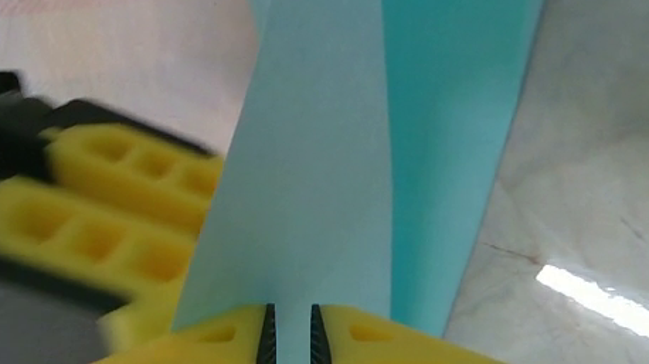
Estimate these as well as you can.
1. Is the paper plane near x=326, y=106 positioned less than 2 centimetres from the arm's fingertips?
no
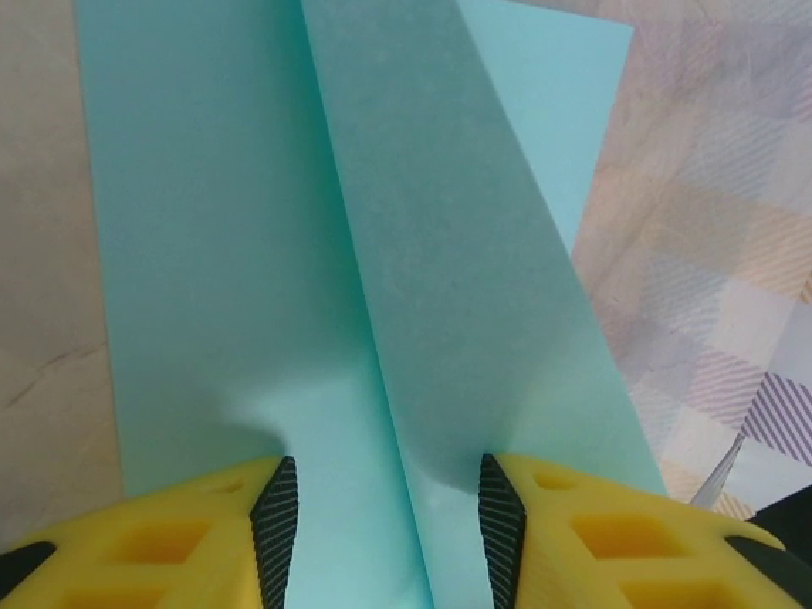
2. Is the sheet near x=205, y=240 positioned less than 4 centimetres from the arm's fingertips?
no
